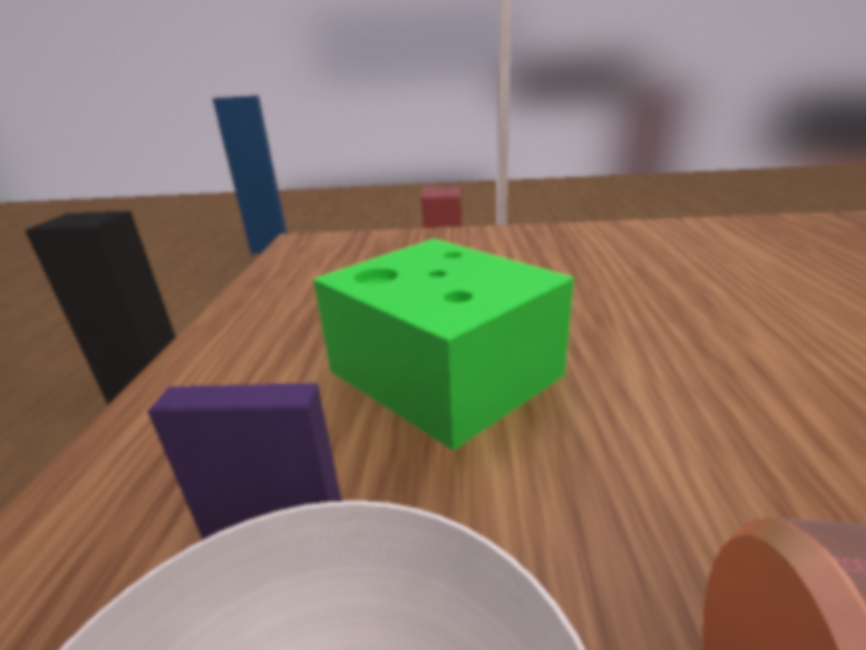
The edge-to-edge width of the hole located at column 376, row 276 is 2.3 centimetres.
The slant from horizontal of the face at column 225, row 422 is 90°.
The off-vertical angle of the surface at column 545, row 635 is 6°.
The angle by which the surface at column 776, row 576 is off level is 90°.
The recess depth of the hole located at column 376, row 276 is 0.6 centimetres.
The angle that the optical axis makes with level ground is 26°.
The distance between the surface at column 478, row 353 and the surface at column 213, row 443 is 11.1 centimetres.
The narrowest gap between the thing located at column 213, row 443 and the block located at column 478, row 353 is 6.2 centimetres.
